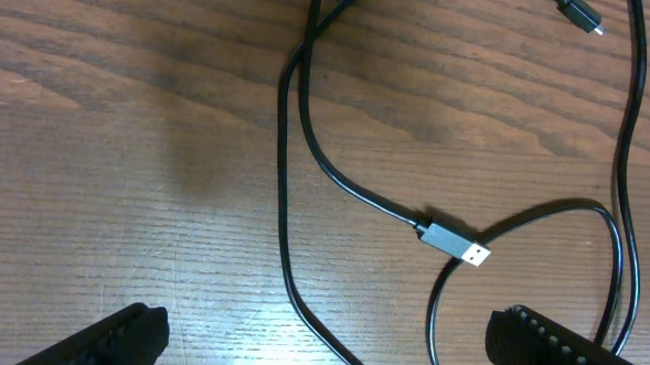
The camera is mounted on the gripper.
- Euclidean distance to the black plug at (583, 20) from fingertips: 22.0 cm
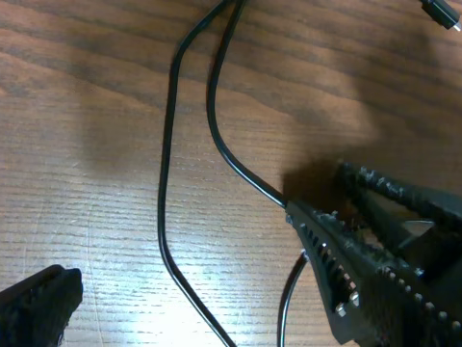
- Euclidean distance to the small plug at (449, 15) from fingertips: 22.1 cm
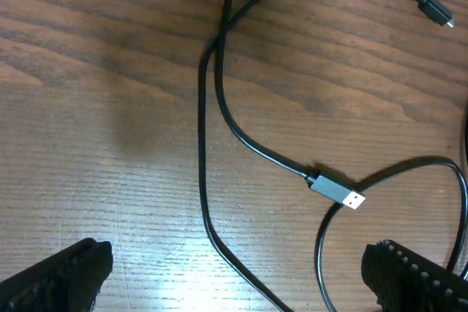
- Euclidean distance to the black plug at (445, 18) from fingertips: 22.1 cm
